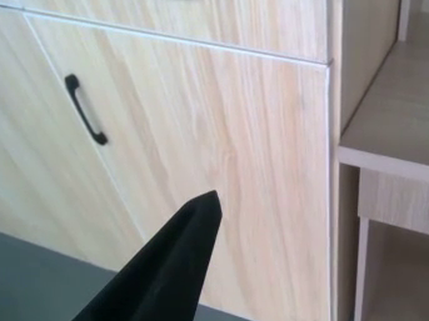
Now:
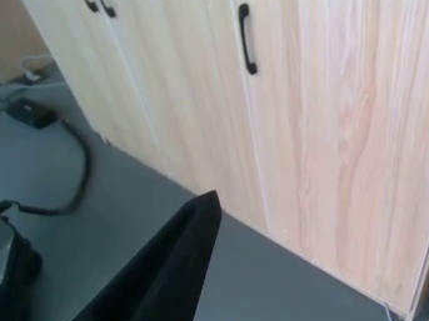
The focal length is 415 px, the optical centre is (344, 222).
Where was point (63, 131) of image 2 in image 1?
out of view
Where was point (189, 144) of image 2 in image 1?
[59, 216]
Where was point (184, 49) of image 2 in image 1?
[19, 123]
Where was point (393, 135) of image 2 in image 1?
[265, 189]
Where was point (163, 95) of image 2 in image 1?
[12, 170]
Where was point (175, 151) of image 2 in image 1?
[47, 224]
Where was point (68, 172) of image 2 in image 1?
out of view
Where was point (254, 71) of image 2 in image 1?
[104, 141]
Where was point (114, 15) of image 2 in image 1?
out of view
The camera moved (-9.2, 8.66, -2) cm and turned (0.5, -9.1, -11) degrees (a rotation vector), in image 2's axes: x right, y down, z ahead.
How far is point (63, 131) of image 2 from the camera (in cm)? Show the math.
Same point in image 1: out of view, so can't triangulate
Depth ≈ 151.6 cm
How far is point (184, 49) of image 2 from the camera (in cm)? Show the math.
Same point in image 1: (19, 123)
Lens distortion: too large to triangulate
Depth ≈ 85.5 cm
